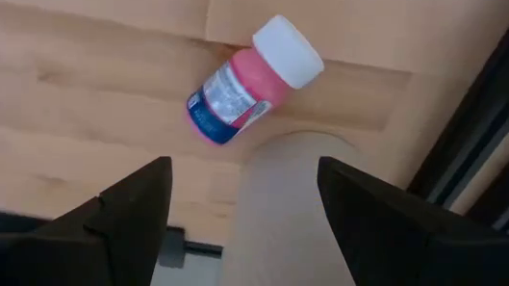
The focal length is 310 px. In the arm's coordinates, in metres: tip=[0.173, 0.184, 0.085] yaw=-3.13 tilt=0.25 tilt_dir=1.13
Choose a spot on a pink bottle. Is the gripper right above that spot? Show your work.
Pink bottle: at (250, 84)
Where the gripper would land: (252, 84)
Gap right in the picture ~ -0.001 m
Gap up in the picture ~ 0.000 m
Picture right, in the arm's axes = (cos(yaw), sin(yaw)) = (cos(-3.13), sin(-3.13)) = (-1.000, -0.012)
Picture up, in the arm's axes = (-sin(yaw), cos(yaw)) = (0.012, -1.000)
Move = gap right * picture right + gap up * picture up = -0.001 * (-1.000, -0.012) + 0.000 * (0.012, -1.000) = (0.001, 0.000) m
Target = tip + move = (0.173, 0.184) + (0.001, 0.000) = (0.174, 0.184) m
Length of the move = sqrt(0.001**2 + 0.000**2) = 0.001 m
Lined up (within 0.02 m)? 0.001 < 0.02, so yes
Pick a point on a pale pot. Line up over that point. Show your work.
Pale pot: at (289, 199)
Where the gripper would land: (252, 84)
Gap right in the picture ~ 0.022 m
Gap up in the picture ~ -0.052 m
Picture right, in the arm's axes = (cos(yaw), sin(yaw)) = (cos(-3.13), sin(-3.13)) = (-1.000, -0.012)
Picture up, in the arm's axes = (-sin(yaw), cos(yaw)) = (0.012, -1.000)
Move = gap right * picture right + gap up * picture up = 0.022 * (-1.000, -0.012) + (-0.052) * (0.012, -1.000) = (-0.023, 0.052) m
Target = tip + move = (0.173, 0.184) + (-0.023, 0.052) = (0.150, 0.236) m
Length of the move = sqrt((-0.023)**2 + 0.052**2) = 0.057 m
Lined up to begin with (within 0.02 m)? 0.057 >= 0.02, so no
